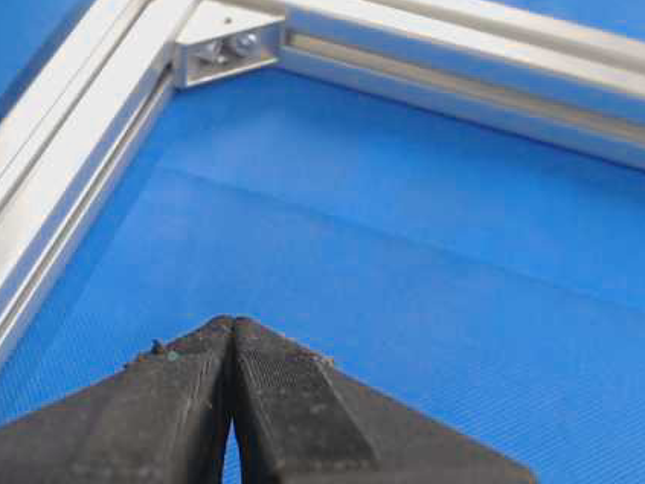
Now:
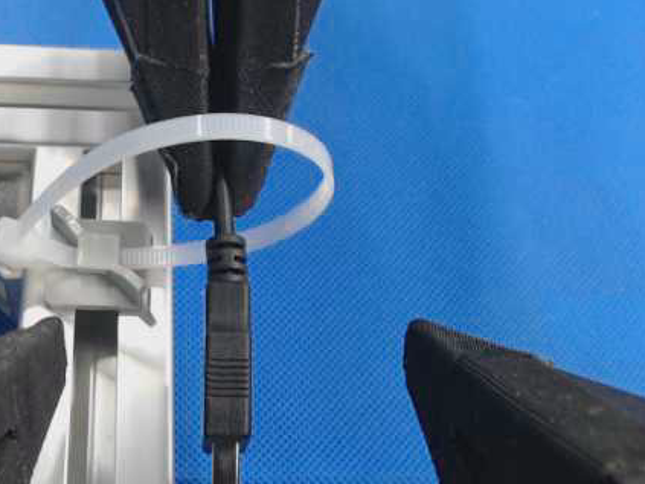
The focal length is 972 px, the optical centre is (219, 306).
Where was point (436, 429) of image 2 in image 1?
on the gripper
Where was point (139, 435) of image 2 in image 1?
out of view
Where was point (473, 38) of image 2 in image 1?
out of view
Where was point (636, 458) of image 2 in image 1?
on the gripper
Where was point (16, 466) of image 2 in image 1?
on the gripper
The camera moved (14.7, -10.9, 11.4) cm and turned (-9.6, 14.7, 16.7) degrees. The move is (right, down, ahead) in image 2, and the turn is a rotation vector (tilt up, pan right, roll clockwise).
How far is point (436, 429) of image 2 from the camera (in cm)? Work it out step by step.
Match in image 1: it moves with the camera, so can't triangulate
Depth by eye ≈ 14.2 cm
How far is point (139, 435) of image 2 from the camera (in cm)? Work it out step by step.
Match in image 1: out of view, so can't triangulate
Depth by eye ≈ 18.7 cm
